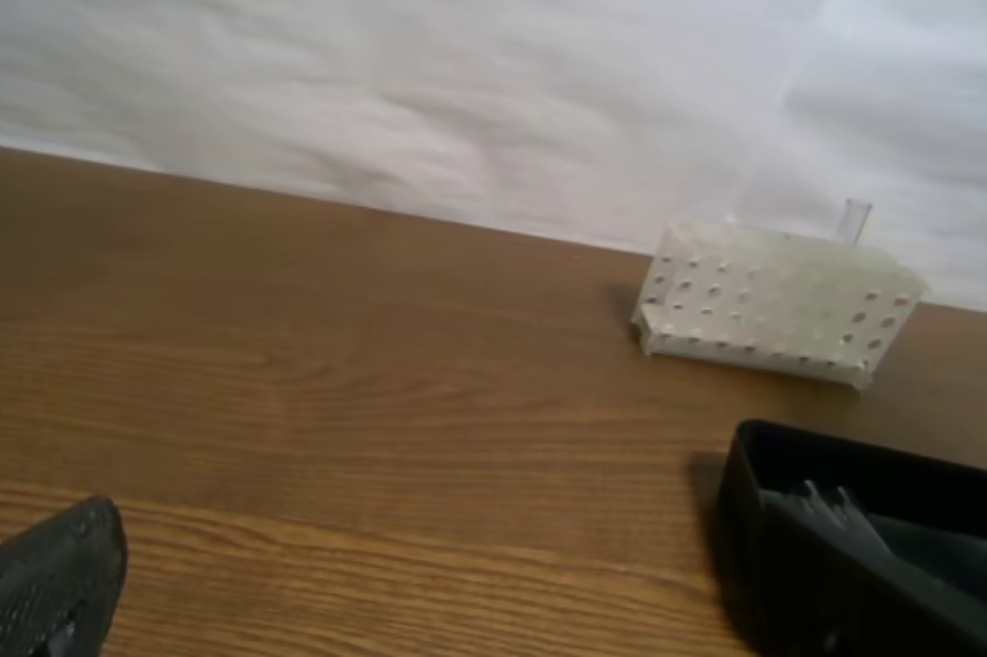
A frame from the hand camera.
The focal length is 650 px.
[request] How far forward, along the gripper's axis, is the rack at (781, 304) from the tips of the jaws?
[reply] roughly 35.8 centimeters
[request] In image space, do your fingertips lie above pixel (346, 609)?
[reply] yes
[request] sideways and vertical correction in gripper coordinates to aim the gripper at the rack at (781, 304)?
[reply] 22.9 centimeters right; 13.5 centimeters down
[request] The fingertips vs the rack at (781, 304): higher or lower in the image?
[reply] lower
